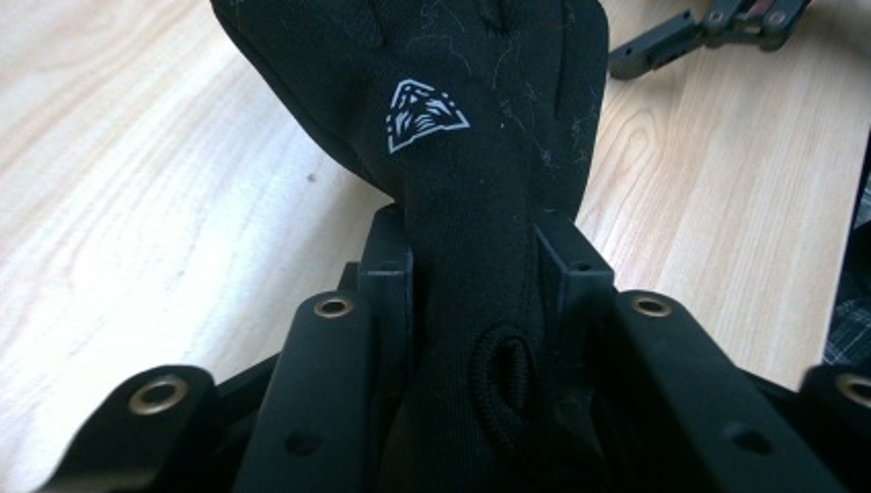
- Please work out how wide the white crest logo is.
- ~0.6 in
- How far is the white crest logo from me, looking through this camera?
- ~3.8 in
